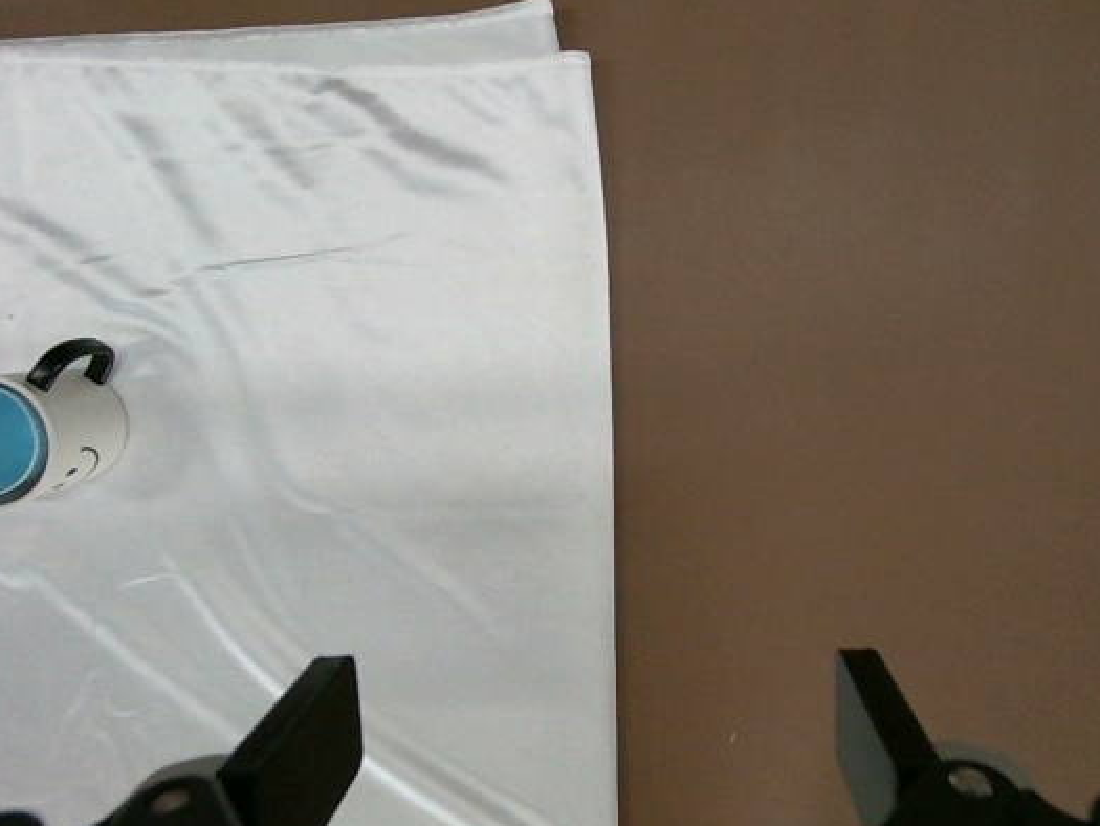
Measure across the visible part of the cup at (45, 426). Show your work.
Actual span ≈ 8.6 cm
Opposite edges: (31, 369), (61, 487)
Span in pixels = sqrt((61 - 31)^2 + (487 - 369)^2) = 122 px
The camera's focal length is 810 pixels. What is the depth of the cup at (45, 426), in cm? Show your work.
Distance = focal length * actual span / span in pixels = 810 * 8.6 / 122 = 57.1 cm
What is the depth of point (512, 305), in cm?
61.2
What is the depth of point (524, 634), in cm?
63.6
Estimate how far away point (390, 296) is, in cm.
61.3
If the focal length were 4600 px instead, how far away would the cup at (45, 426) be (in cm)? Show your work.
Distance = focal length * actual span / span in pixels = 4600 * 8.6 / 122 = 324.3 cm
